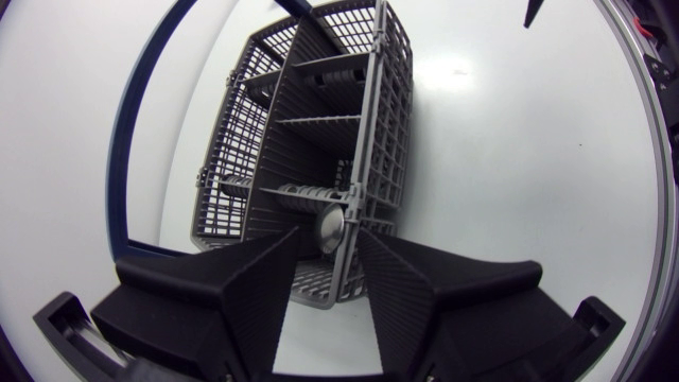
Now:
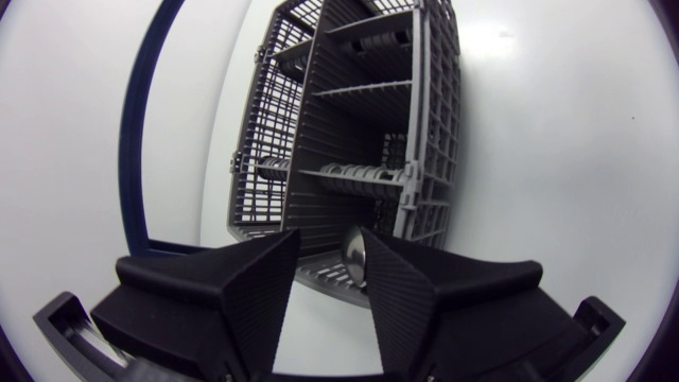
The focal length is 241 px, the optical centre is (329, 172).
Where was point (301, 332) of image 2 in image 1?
hidden
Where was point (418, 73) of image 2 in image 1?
[367, 110]
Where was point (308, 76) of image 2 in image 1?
[273, 105]
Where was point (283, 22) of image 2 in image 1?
[256, 50]
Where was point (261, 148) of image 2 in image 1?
[225, 166]
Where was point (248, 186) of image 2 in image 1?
[212, 200]
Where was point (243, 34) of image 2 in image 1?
[216, 52]
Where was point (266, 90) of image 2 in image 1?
[234, 113]
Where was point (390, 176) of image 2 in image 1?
[339, 196]
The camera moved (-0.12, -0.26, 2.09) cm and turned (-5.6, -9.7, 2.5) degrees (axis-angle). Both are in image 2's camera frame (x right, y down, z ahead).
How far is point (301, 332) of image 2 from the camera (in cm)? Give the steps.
In image 1: hidden, so can't triangulate
Depth ≈ 27.6 cm
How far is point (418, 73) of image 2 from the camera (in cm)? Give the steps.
In image 1: (367, 110)
Lens distortion: too large to triangulate
Depth ≈ 9.7 cm
